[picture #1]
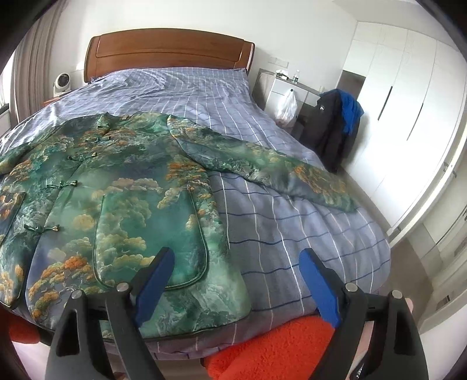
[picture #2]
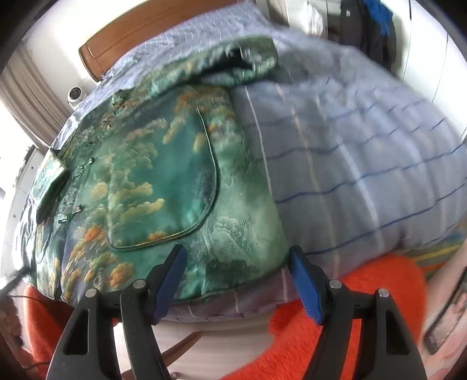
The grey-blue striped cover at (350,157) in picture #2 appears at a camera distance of 16 centimeters.
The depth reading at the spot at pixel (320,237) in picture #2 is 14 centimeters.
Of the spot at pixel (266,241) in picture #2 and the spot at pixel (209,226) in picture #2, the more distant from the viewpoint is the spot at pixel (209,226) in picture #2.
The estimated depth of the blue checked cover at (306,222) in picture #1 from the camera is 32 centimeters.
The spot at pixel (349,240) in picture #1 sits 30 centimeters from the camera.
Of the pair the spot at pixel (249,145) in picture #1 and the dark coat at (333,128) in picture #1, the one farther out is the dark coat at (333,128) in picture #1.
